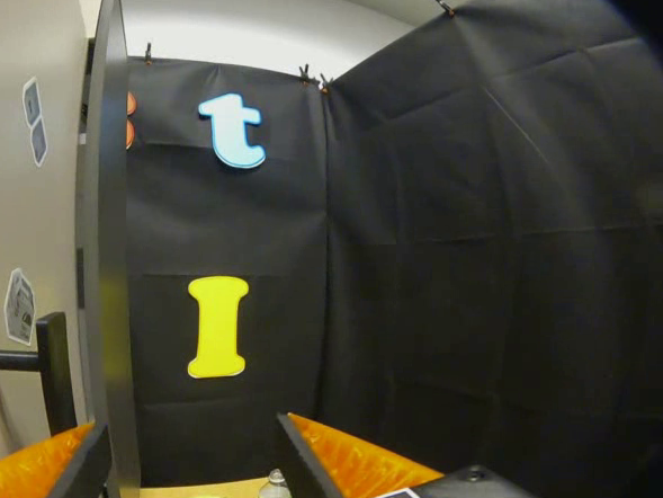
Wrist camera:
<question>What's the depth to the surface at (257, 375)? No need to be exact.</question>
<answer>Around 102 cm.</answer>
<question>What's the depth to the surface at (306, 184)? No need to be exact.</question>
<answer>Around 114 cm.</answer>
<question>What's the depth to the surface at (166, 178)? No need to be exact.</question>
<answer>Around 89 cm.</answer>
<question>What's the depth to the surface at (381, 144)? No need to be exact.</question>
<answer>Around 98 cm.</answer>
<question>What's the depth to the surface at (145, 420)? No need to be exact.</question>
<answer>Around 80 cm.</answer>
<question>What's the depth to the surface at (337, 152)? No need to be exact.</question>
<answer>Around 114 cm.</answer>
